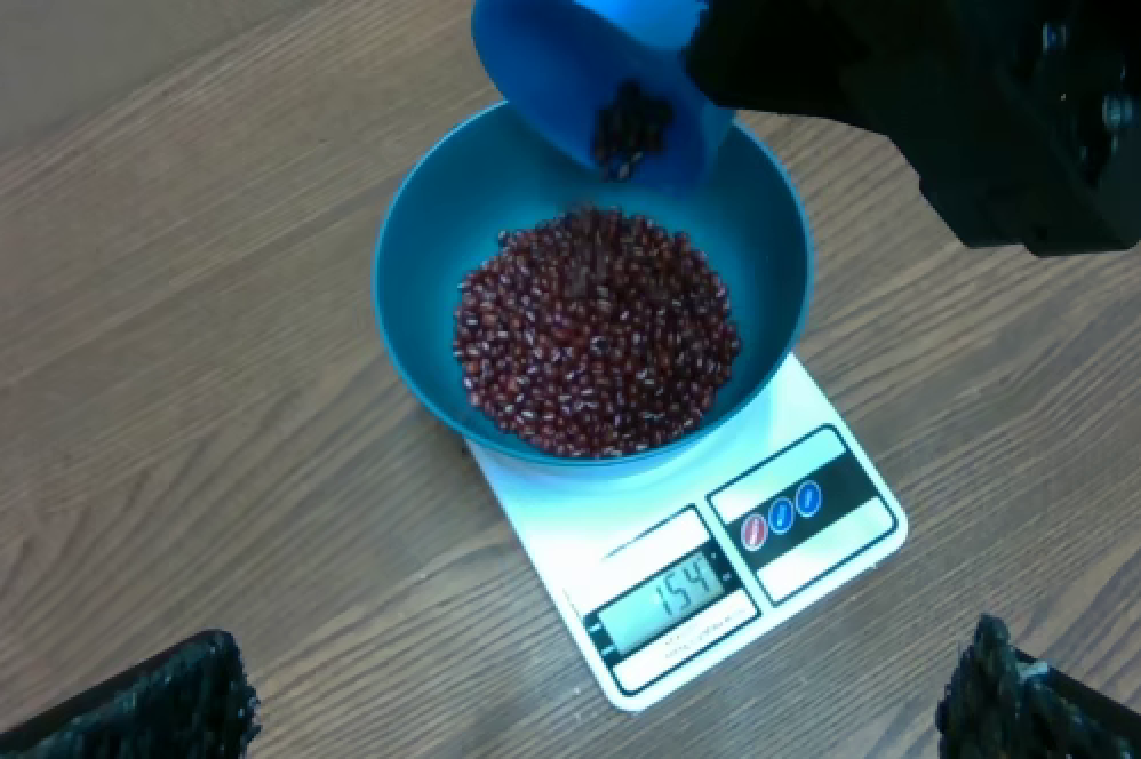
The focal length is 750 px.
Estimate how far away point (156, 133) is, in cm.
44.9
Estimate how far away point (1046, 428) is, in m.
0.353
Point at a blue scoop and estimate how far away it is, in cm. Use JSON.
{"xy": [559, 46], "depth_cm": 23.1}
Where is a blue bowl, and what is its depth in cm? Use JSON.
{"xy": [495, 181], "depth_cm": 32.6}
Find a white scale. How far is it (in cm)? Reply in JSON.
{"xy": [691, 545], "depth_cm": 32.4}
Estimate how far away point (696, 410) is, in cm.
31.3
